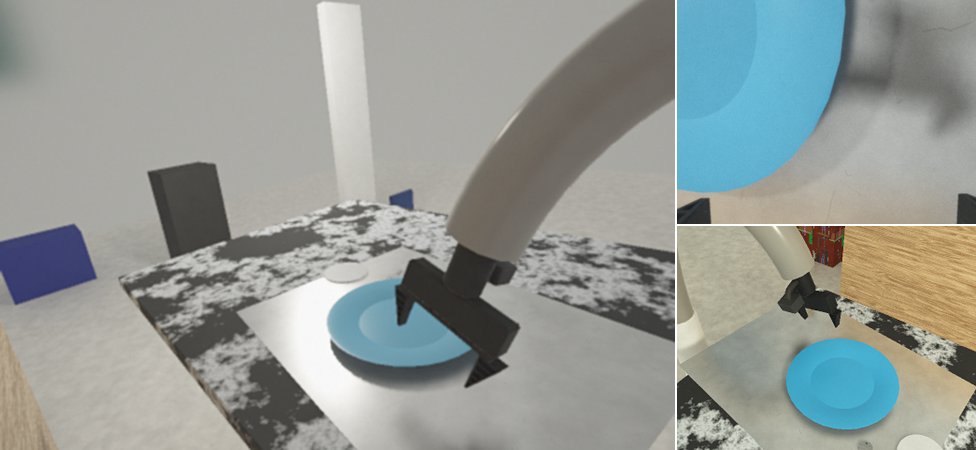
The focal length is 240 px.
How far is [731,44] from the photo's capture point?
0.143 metres

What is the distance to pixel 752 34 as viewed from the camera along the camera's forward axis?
137 mm

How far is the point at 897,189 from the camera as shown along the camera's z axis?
0.494ft

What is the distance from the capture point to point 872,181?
0.154 metres

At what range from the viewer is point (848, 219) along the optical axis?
0.169 m

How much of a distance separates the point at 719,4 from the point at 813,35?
0.208 feet

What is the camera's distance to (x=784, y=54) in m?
0.129

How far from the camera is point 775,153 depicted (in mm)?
148

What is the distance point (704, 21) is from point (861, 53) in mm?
97

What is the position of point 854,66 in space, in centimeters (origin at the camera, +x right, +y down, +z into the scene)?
(1.5, -2.5, 13.2)

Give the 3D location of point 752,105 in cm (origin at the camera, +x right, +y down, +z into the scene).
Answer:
(-4.6, -0.4, 14.9)

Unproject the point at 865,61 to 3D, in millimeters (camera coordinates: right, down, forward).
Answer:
(21, -28, 129)

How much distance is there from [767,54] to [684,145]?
0.098 meters

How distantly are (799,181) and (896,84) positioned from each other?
0.305ft

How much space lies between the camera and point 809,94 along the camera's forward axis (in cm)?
12.9

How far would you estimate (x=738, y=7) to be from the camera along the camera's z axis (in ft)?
0.440
